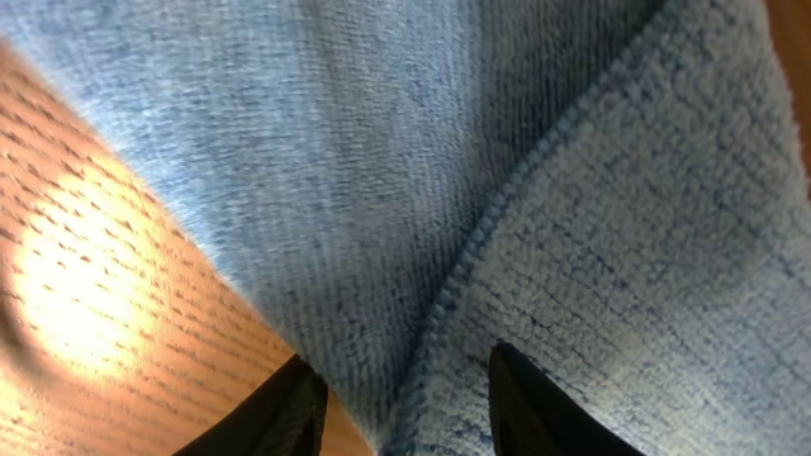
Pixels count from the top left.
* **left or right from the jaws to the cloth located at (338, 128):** left
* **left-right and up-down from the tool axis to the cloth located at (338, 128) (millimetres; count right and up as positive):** -12, 55
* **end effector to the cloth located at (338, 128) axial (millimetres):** 11
